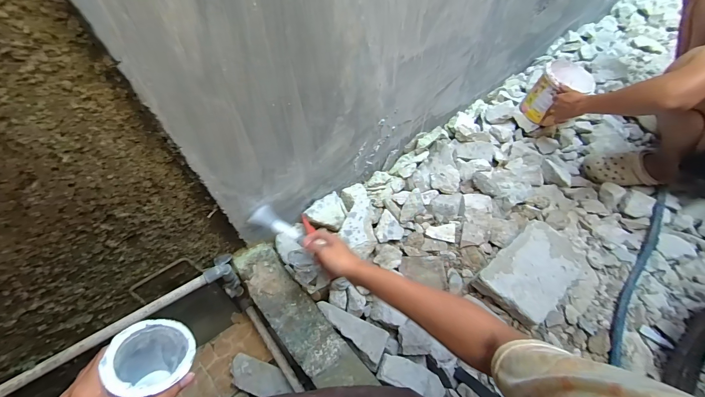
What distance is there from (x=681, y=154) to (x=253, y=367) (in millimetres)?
1285

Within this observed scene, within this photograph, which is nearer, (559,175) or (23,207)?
(23,207)

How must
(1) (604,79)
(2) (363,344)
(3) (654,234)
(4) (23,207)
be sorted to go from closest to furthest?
1. (4) (23,207)
2. (2) (363,344)
3. (3) (654,234)
4. (1) (604,79)

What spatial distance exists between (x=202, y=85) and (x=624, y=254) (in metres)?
1.09

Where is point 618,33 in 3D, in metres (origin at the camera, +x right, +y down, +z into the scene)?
(1.291, -0.801, 1.505)

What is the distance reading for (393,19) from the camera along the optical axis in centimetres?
64.5

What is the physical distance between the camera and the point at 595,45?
1382mm

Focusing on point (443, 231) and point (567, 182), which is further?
point (567, 182)

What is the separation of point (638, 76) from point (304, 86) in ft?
5.01

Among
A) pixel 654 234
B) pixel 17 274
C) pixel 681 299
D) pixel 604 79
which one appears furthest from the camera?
pixel 604 79

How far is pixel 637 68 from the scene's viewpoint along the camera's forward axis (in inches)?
53.30

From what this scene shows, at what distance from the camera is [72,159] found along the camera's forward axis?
0.42 meters

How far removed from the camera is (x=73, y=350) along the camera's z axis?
0.59m

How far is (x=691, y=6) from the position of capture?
89.2cm

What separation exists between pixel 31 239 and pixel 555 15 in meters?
1.67

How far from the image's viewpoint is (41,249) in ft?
1.56

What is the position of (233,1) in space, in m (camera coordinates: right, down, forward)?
(-0.162, -0.267, 0.422)

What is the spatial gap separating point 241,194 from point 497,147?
880 mm

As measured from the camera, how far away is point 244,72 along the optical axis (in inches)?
19.43

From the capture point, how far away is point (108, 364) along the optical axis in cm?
36.5

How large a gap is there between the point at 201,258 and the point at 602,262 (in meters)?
1.03

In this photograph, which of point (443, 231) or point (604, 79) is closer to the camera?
point (443, 231)

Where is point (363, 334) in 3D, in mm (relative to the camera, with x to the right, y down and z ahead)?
(25, 306, 698)
